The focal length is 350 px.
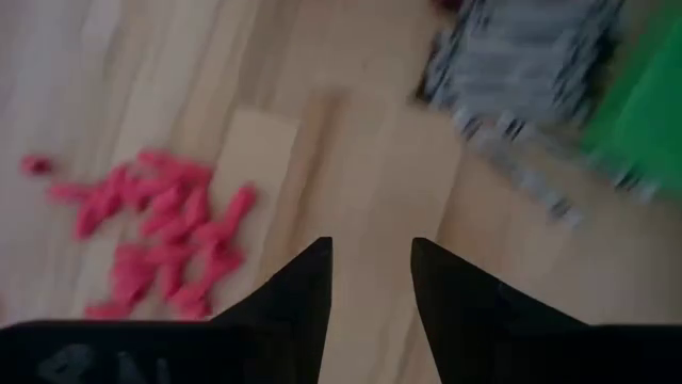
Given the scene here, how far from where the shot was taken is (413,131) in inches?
7.54

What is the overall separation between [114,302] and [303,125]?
157mm

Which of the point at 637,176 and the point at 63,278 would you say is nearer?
the point at 637,176

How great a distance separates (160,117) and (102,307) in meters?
0.121

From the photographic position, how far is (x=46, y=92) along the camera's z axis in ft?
0.744

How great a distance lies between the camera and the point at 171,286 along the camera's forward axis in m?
0.200

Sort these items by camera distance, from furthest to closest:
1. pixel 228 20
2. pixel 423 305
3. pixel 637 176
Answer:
pixel 228 20
pixel 637 176
pixel 423 305

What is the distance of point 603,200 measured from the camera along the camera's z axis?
0.176 meters

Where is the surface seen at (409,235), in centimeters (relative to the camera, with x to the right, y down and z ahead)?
(3.7, 2.2, 19.0)

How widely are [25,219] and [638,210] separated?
36.5 centimetres

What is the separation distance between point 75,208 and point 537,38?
0.291m

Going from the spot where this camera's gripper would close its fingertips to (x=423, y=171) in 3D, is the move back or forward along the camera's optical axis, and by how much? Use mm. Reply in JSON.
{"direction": "forward", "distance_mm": 81}

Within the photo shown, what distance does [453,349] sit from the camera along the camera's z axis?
7.7 cm

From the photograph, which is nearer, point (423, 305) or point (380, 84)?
point (423, 305)

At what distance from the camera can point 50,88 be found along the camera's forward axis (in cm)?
22.6

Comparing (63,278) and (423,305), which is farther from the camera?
(63,278)

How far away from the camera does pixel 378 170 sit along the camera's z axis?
7.63 inches

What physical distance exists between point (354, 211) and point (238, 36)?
12.7cm

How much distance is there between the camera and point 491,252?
184 millimetres

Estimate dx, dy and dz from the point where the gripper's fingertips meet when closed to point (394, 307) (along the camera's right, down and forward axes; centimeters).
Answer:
(1.8, 4.3, 8.1)

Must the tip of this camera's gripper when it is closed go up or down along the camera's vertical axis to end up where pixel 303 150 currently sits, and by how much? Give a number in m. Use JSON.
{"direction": "up", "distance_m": 0.045}

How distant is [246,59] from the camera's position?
0.679ft

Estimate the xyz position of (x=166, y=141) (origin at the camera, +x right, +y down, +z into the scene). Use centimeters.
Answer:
(-10.9, -3.3, 21.3)

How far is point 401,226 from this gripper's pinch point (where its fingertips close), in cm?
8.4

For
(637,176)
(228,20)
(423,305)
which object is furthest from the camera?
(228,20)

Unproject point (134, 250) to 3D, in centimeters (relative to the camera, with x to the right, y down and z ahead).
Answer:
(-12.5, 3.3, 20.6)
